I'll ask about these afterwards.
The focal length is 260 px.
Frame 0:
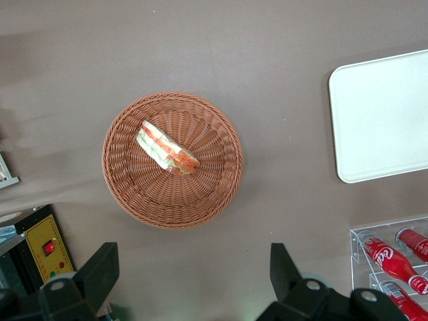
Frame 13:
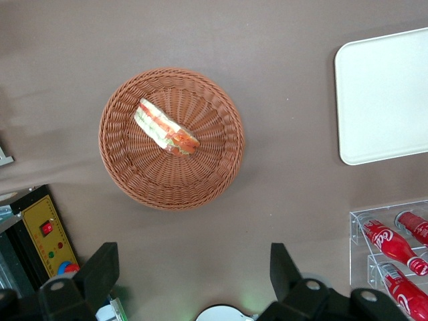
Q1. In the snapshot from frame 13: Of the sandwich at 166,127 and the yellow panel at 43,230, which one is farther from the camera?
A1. the yellow panel

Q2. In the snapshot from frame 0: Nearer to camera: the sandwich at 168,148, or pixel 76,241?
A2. the sandwich at 168,148

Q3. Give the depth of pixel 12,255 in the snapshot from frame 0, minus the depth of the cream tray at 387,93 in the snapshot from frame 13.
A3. -0.086 meters

